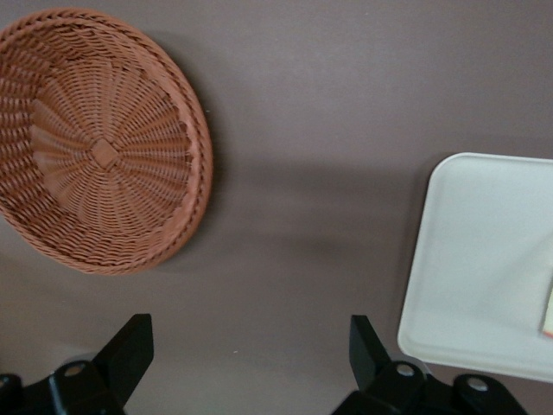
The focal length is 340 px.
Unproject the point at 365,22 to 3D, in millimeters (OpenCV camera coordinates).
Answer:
(87, -192, 338)

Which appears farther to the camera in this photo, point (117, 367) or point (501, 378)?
point (501, 378)

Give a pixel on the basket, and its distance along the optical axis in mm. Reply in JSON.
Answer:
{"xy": [95, 138], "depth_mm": 415}

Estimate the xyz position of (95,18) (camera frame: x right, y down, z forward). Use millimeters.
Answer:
(-181, -191, 329)

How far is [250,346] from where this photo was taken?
18.72 inches

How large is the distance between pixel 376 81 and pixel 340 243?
0.613ft

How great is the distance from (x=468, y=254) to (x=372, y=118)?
19.2cm

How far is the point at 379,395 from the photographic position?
90mm

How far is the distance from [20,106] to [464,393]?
0.512m

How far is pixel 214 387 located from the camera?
50.9 centimetres

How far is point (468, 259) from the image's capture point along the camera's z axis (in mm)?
388

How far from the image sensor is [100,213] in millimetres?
441

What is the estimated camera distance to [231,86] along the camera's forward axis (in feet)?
1.237

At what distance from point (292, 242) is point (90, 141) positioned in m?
0.283

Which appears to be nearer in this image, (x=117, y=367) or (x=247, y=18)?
(x=117, y=367)

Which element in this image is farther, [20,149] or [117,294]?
[117,294]

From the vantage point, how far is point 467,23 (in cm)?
32.4

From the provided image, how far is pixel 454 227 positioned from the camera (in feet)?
1.245
